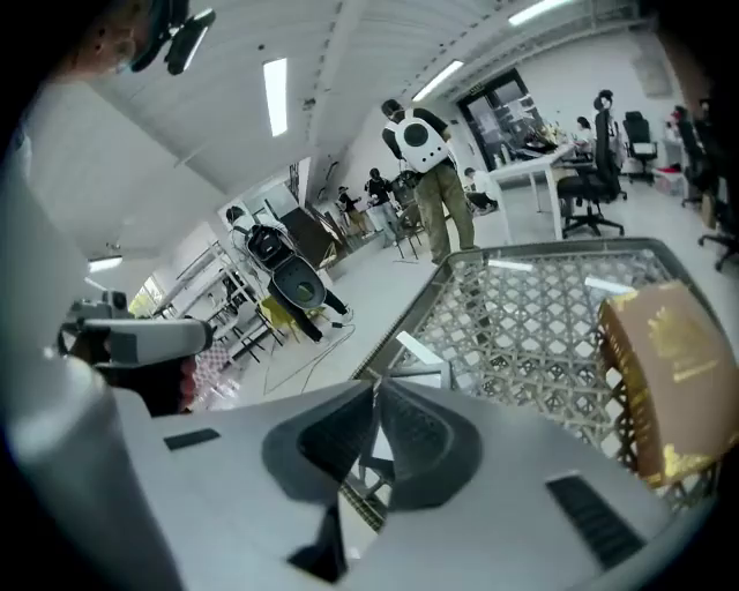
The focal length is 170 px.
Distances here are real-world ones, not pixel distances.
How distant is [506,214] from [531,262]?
141.3cm

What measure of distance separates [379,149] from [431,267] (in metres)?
2.923

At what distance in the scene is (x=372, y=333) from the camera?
4.916 ft

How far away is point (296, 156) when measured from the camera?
2646 mm

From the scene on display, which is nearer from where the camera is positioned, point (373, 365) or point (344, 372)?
point (373, 365)

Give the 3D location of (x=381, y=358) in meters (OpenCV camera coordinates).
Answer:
(0.010, 0.131, 0.326)

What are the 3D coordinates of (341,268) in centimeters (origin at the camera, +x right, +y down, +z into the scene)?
(-73.3, -48.3, 352.7)

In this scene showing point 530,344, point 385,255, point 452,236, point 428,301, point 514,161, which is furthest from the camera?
point 385,255

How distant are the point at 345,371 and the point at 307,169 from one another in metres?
4.296

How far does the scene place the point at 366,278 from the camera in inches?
105.26

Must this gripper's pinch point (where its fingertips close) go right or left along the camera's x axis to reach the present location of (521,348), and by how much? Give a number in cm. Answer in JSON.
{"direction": "right", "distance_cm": 21.7}

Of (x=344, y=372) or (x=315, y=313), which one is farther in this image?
(x=315, y=313)

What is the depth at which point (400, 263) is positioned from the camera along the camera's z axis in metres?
2.525

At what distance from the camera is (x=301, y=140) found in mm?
2452

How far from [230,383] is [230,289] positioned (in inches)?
58.35

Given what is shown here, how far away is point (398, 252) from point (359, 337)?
193.1 cm

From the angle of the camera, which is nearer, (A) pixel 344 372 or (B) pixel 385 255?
(A) pixel 344 372

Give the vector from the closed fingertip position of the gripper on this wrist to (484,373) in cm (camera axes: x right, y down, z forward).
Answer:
(15.8, 6.2, 10.1)

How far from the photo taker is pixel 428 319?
0.357 metres

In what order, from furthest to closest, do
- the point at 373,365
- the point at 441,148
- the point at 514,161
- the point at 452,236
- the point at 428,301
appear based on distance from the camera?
the point at 452,236 → the point at 514,161 → the point at 441,148 → the point at 428,301 → the point at 373,365

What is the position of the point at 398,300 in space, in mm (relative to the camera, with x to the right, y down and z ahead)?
(225, 92, 1727)

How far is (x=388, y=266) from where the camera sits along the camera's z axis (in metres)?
2.688

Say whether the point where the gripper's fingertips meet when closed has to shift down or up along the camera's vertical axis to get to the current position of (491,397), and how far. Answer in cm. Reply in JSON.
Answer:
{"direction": "down", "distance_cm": 8.3}

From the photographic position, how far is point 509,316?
254 millimetres

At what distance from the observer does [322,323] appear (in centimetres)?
208.9

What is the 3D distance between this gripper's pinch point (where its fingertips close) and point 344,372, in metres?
1.301

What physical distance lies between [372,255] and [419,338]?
3.450m
